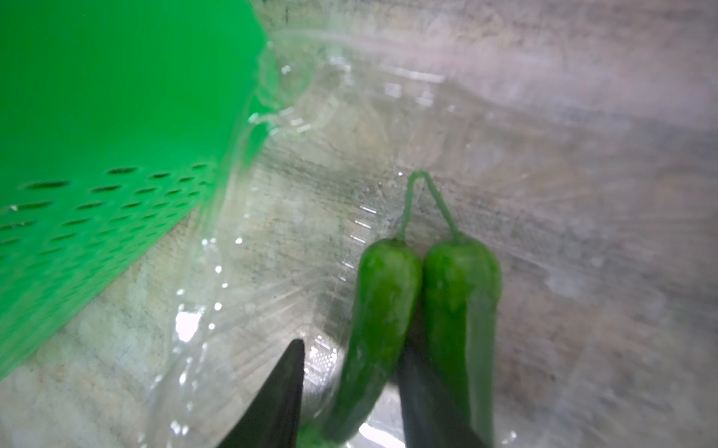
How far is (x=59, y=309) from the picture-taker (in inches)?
4.90

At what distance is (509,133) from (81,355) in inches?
10.09

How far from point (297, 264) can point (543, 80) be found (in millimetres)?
111

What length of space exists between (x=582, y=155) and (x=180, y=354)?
0.192 meters

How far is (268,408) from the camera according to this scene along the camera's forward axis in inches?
2.51

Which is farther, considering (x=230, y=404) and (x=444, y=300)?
(x=230, y=404)

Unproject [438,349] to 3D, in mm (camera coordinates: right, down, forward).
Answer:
(26, 38, 75)

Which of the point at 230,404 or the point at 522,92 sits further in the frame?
the point at 230,404

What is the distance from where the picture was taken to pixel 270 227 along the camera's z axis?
0.375 feet

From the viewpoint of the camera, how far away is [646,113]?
0.248 ft

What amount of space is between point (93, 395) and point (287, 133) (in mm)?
193

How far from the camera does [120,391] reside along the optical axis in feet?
0.481

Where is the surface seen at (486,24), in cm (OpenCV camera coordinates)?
(4.7, -6.2, 8.7)

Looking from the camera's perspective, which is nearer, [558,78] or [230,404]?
[558,78]

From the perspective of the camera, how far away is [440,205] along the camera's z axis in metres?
0.093

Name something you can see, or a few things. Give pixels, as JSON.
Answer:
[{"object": "clear thin-plastic clamshell container", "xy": [369, 89]}]

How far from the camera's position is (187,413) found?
132mm

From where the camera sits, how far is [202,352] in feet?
0.419
